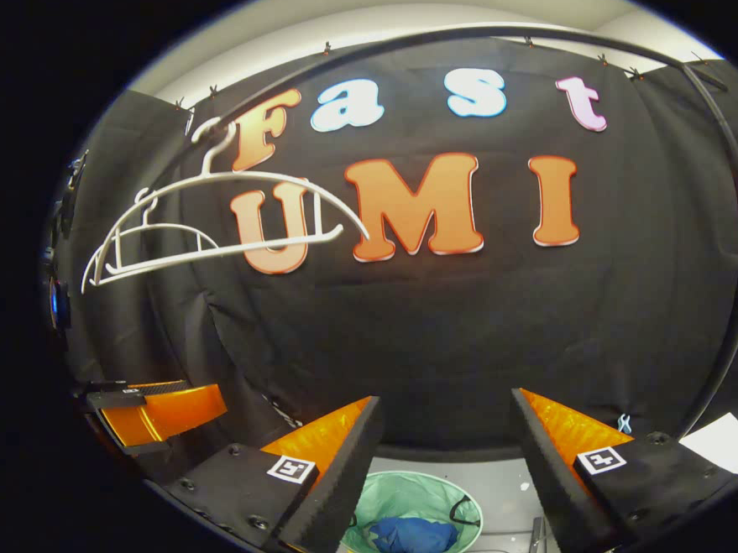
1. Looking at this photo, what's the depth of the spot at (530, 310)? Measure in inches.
It's 27 in away.
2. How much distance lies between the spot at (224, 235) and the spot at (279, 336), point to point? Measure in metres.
Roughly 0.43 m.
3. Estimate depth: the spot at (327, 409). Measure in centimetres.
I'd estimate 100 cm.
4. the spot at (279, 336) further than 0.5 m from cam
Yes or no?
Yes
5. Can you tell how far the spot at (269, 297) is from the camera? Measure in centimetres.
It's roughly 88 cm from the lens.
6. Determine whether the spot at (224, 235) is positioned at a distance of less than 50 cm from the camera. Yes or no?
No
